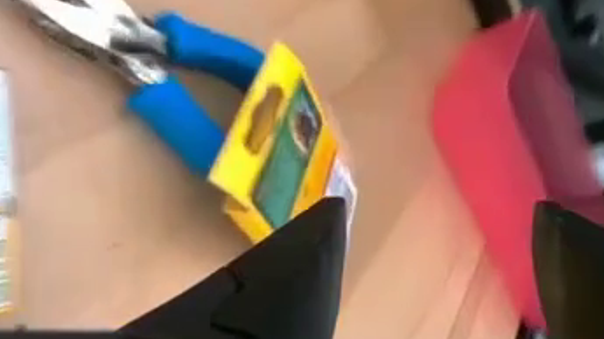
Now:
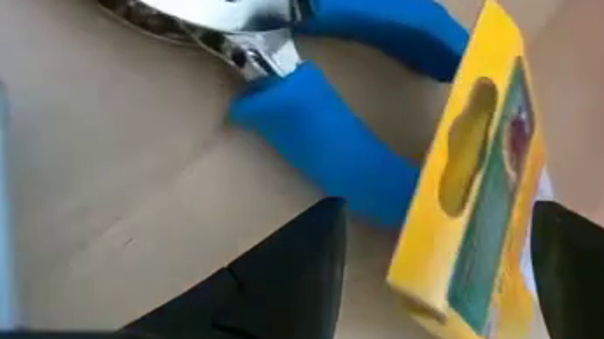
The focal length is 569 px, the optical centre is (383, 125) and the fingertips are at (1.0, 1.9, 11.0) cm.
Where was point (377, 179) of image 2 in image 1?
[214, 146]
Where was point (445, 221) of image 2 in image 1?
[247, 156]
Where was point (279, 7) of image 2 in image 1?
[156, 46]
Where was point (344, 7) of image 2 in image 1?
[196, 49]
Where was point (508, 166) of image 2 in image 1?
[298, 142]
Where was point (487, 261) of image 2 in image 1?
[284, 193]
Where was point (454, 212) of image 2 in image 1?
[252, 152]
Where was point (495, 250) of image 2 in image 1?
[291, 190]
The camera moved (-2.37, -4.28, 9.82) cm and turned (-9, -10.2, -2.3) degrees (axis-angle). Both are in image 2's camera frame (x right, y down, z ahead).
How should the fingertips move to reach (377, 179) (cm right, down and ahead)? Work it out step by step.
Match in image 1: (214, 146)
Lens distortion: small
With the camera's turn undone = (214, 146) rotated by (9, 10.2, 2.3) degrees = (320, 52)
Parallax in y = 52 - 179 = -127 px
Pixels from centre = 52 - 125 = -73 px
Depth = (focal length * move down - pixels from centre * move ahead) / parallax = (569 * (-4.28) - (-73) * 9.82) / (-127) = (-2435.32 - (-716.86)) / (-127) = -1718.46 / (-127) = 13.5 cm
Right of the camera = (x - centre x) * depth / focal length = (377 - 383) * 13.5 / 569 = -0.1 cm
Down from the camera = (y - centre y) * depth / focal length = (179 - 125) * 13.5 / 569 = 1.3 cm
From the fingertips = (right, down, depth) - fingertips = (-0.1, 1.3, 13.5) - (1.0, 1.9, 11.0) = (-1.1, -0.6, 2.5) cm
Is that point where the fingertips would close? no
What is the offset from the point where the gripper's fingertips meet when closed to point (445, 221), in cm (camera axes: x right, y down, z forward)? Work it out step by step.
Match in image 1: (247, 156)
Lens distortion: small
With the camera's turn undone = (247, 156) rotated by (9, 10.2, 2.3) degrees = (351, 63)
Parallax in y = 63 - 221 = -158 px
Pixels from centre = 63 - 125 = -62 px
Depth = (focal length * move down - pixels from centre * move ahead) / parallax = (569 * (-4.28) - (-62) * 9.82) / (-158) = (-2435.32 - (-608.84)) / (-158) = -1826.48 / (-158) = 11.6 cm
Right of the camera = (x - centre x) * depth / focal length = (445 - 383) * 11.6 / 569 = 1.3 cm
Down from the camera = (y - centre y) * depth / focal length = (221 - 125) * 11.6 / 569 = 2.0 cm
From the fingertips = (right, down, depth) - fingertips = (1.3, 2.0, 11.6) - (1.0, 1.9, 11.0) = (0.3, 0.1, 0.6) cm
Is that point where the fingertips would close? maybe
